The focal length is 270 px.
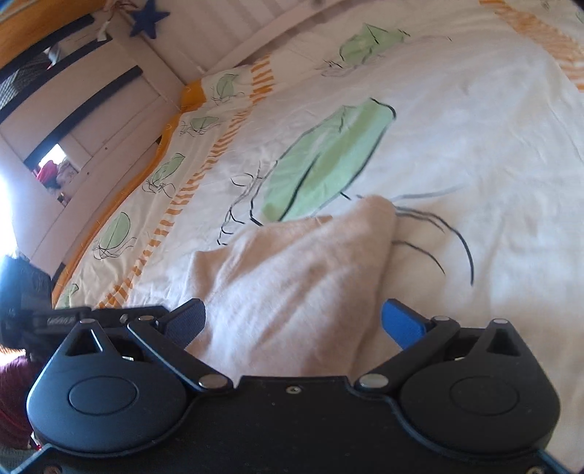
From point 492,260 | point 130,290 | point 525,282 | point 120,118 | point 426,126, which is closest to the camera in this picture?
point 525,282

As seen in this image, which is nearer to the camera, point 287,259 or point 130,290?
point 287,259

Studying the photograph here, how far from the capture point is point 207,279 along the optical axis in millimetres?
262

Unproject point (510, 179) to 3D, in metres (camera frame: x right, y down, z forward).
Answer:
(0.165, -0.045, 0.157)

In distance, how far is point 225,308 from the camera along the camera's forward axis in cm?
21.4

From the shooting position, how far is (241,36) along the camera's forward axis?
0.922m

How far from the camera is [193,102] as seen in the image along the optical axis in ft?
3.578

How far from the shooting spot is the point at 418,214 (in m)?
0.195

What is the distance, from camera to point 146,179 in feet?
2.711

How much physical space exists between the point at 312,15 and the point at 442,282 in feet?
3.424

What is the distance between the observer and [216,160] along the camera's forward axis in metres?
0.672

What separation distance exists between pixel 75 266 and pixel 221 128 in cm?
68.6

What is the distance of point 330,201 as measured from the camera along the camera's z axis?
28.4cm

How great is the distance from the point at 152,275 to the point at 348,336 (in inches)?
17.32

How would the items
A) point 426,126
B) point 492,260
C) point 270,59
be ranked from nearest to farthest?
point 492,260, point 426,126, point 270,59

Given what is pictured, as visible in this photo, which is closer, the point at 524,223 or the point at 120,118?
the point at 524,223

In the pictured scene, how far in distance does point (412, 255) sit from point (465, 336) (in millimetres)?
100

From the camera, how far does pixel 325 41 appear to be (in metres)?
0.714

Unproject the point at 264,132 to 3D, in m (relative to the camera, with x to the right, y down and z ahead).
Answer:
(-0.070, -0.246, 0.596)

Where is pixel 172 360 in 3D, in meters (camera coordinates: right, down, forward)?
(-0.033, 0.033, 0.063)

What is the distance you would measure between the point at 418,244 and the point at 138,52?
150.3 cm

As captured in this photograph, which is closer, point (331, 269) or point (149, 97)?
point (331, 269)

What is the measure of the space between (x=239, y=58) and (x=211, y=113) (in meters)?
0.294
